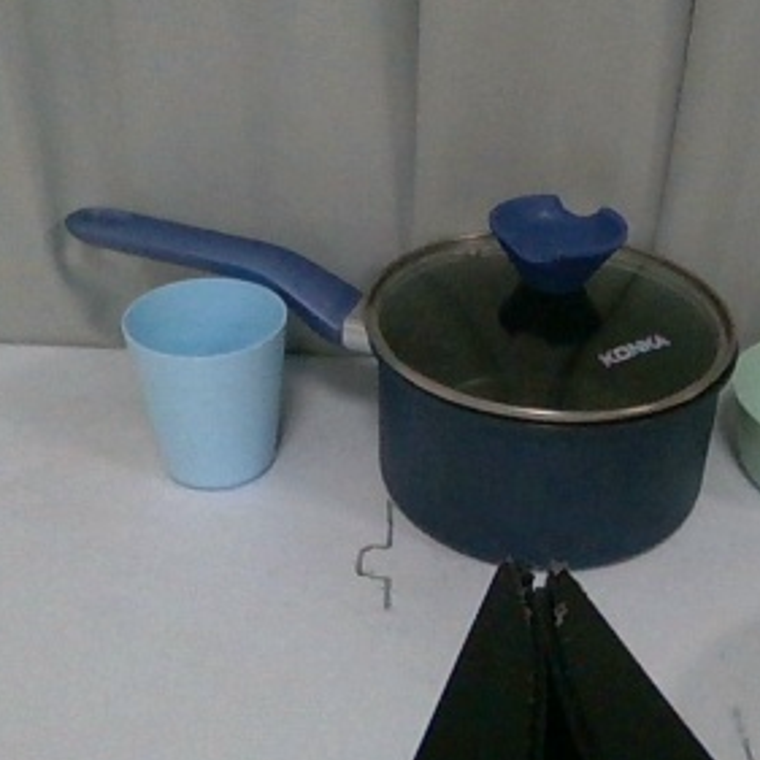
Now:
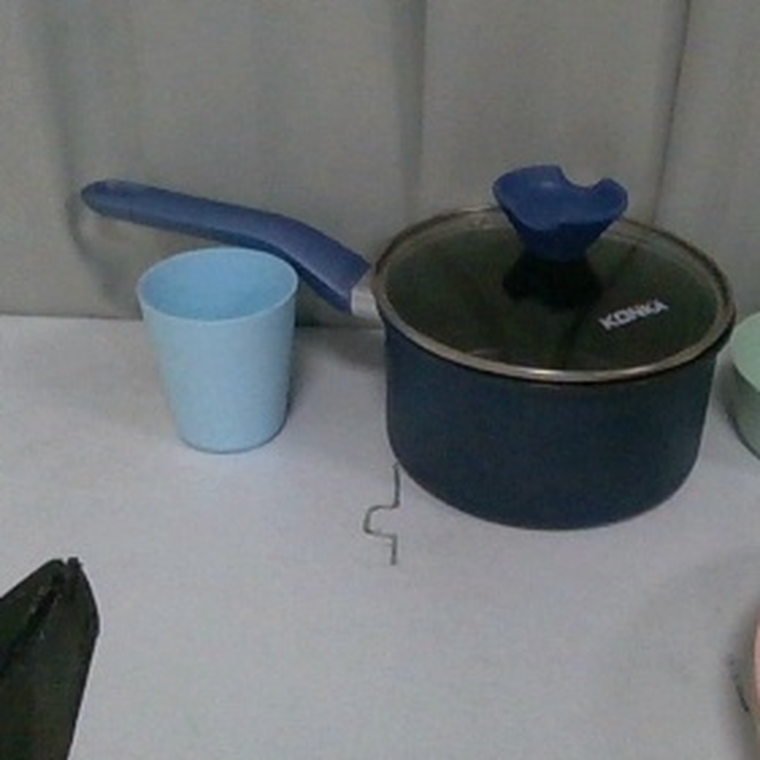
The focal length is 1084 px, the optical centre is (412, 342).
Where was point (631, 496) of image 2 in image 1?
[631, 536]
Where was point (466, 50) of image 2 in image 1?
[460, 75]
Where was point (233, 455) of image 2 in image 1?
[222, 493]
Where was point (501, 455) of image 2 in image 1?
[498, 496]
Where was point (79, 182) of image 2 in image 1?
[63, 209]
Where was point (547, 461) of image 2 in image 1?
[545, 502]
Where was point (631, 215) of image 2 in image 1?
[631, 243]
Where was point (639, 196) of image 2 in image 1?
[639, 222]
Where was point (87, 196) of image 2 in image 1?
[71, 224]
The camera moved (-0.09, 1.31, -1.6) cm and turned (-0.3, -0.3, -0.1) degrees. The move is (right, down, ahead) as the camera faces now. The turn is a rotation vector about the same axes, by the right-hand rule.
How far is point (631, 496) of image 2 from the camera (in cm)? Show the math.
Same point in image 1: (631, 536)
Lens distortion: small
Without the rotation = (631, 536) rotated by (0.3, 0.3, 0.1) degrees = (636, 531)
Shift in y = 531 - 496 = 35 px
Pixels from centre = 531 - 342 = 189 px
Depth = (focal length × move down - pixels from centre × move ahead) / shift = (1084 × 1.31 - 189 × (-1.6)) / 35 = (1420.04 - (-302.4)) / 35 = 1722.44 / 35 = 49.2 cm
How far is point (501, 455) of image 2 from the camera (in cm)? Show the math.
Same point in image 1: (498, 496)
Lens distortion: small
Without the rotation = (498, 496) rotated by (0.3, 0.3, 0.1) degrees = (503, 490)
Shift in y = 490 - 455 = 35 px
Pixels from centre = 490 - 342 = 148 px
Depth = (focal length × move down - pixels from centre × move ahead) / shift = (1084 × 1.31 - 148 × (-1.6)) / 35 = (1420.04 - (-236.8)) / 35 = 1656.84 / 35 = 47.3 cm
